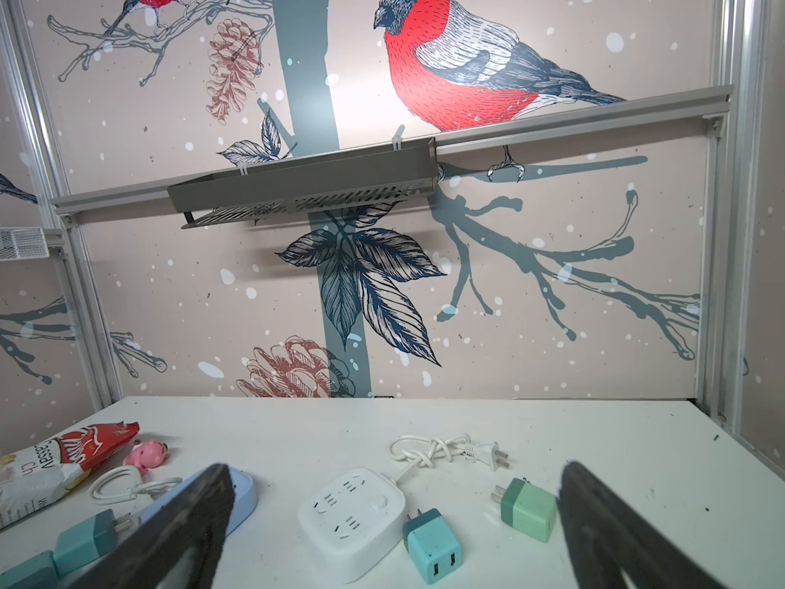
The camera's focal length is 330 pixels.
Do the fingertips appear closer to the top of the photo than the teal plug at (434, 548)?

yes

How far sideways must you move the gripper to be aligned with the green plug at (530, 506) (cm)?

right: 13.6

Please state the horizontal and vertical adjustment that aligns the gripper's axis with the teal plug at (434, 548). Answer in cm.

right: 3.7 / down: 24.2

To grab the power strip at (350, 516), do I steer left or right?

left

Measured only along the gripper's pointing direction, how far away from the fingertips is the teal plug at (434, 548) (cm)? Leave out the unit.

10.5

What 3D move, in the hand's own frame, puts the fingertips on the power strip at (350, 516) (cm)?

left: 4.4 / down: 25.7 / forward: 14.2

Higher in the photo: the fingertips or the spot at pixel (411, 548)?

the fingertips

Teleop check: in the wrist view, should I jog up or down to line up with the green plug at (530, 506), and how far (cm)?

down: 24.2

